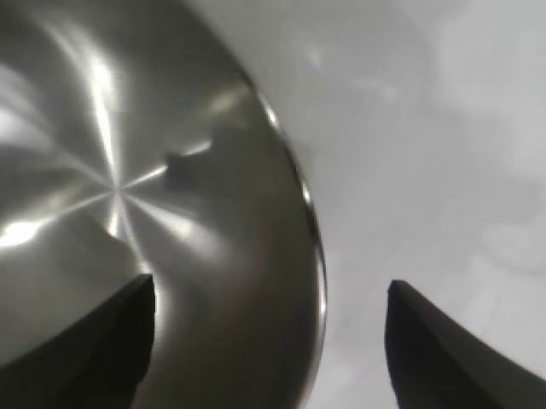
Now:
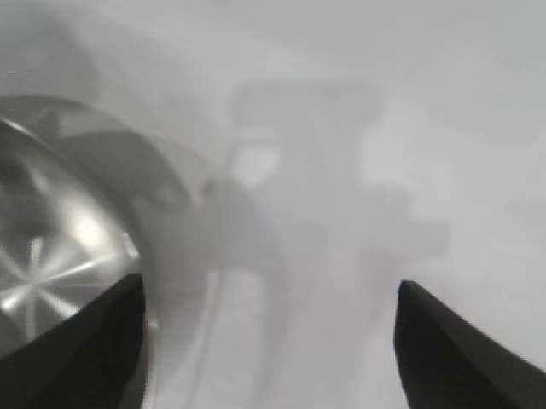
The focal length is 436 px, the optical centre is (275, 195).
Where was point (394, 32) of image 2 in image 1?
out of view
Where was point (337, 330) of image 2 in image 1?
[345, 170]
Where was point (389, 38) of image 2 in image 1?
out of view
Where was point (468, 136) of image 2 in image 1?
out of view
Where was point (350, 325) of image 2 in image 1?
[360, 161]
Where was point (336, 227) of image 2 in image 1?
[311, 36]
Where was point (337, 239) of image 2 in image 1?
[316, 53]
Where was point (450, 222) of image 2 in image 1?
out of view
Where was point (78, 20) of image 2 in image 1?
out of view
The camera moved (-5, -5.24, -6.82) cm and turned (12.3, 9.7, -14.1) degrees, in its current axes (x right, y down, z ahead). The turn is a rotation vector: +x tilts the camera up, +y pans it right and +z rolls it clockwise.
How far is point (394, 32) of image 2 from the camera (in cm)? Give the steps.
Same point in image 1: out of view, so can't triangulate
Estimated depth ≈ 29.4 cm
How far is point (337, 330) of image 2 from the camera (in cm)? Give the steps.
Same point in image 1: (345, 170)
Lens distortion: small
With the camera's turn undone = (345, 170) rotated by (-12.3, -9.7, 14.1) degrees = (264, 272)
Parallax in x = 264 - 337 = -73 px
Pixels from centre = 264 - 275 = -11 px
Depth = (focal length · move right - pixels from centre · move ahead) / parallax = (436 · (-5) - (-11) · (-6.82)) / (-73) = (-2180 - 75.02) / (-73) = -2255.02 / (-73) = 30.9 cm
